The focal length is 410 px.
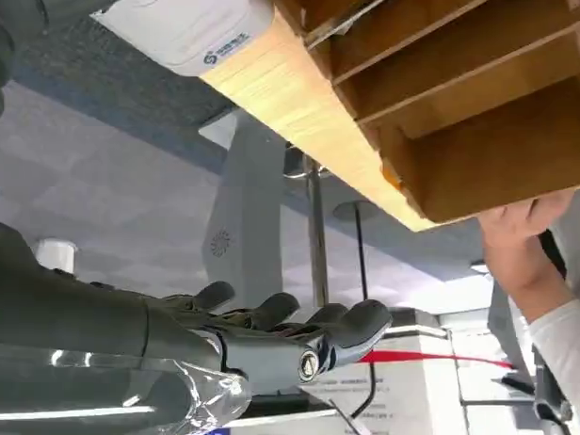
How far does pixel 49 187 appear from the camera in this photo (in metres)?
1.965

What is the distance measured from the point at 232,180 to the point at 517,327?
9.048 ft

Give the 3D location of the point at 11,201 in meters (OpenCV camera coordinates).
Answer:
(-1.487, -0.088, 2.082)

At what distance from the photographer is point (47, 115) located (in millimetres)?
1432

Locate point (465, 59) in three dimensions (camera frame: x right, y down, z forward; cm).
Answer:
(8.0, -7.2, 18.9)

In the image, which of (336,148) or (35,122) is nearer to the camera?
(336,148)

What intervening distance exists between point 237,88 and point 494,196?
0.689 feet

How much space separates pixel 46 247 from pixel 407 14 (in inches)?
115.85

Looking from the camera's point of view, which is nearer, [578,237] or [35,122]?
[578,237]

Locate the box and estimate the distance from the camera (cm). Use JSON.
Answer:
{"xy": [481, 113], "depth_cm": 25.9}

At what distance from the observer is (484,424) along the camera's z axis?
503.1 cm

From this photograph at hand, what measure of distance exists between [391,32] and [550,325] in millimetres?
732

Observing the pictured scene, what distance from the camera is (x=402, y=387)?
5013mm

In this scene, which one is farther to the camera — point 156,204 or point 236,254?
point 156,204

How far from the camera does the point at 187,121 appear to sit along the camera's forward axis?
1.550 m

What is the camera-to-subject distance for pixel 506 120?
24.8 centimetres

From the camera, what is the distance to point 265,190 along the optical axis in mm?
1465

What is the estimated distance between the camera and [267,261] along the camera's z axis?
54.32 inches
